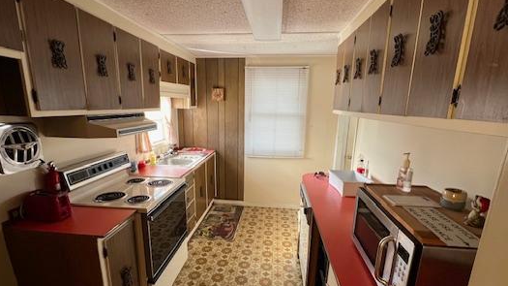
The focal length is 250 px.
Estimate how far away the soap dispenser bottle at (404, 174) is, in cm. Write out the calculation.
Opposite edges: (408, 152), (403, 190)
Physical span ≈ 24.6 cm
Apparent span = √((408 - 403)² + (190 - 152)²) = 38 px
Distance = focal length × physical span / apparent span = 250 × 24.6 / 38 = 161.8 cm
